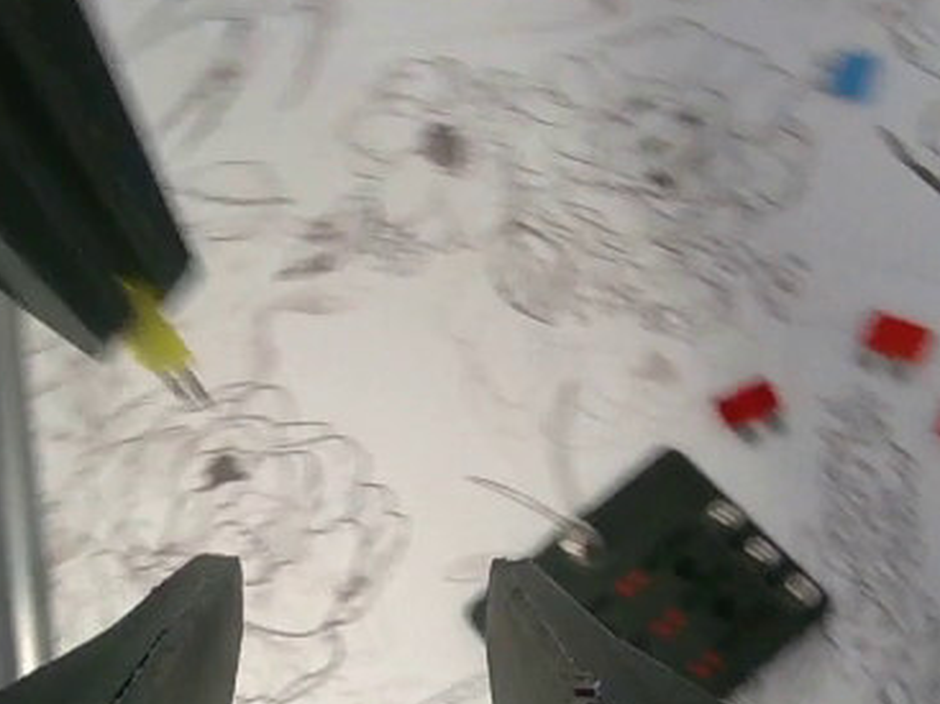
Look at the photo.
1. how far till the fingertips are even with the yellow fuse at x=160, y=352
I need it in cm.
1.6 cm
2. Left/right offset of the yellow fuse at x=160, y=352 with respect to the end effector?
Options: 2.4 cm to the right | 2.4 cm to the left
2.4 cm to the left
